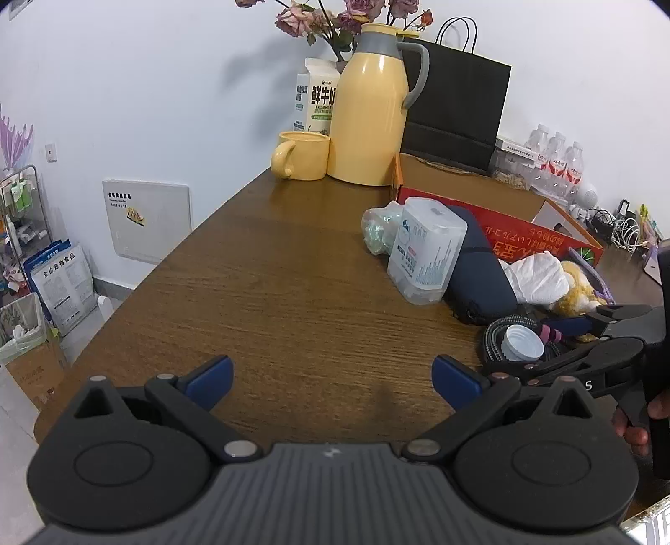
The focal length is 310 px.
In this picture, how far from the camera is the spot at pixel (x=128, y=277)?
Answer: 1158 mm
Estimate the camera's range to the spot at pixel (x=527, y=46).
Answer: 519 mm
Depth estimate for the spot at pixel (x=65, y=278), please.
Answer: 994 mm
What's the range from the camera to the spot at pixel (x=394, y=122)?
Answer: 501 mm
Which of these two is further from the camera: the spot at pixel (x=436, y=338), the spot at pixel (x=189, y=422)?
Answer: The spot at pixel (x=436, y=338)
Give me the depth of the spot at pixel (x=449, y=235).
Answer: 246 mm
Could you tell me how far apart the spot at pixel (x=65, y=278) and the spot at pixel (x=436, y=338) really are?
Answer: 1462 mm
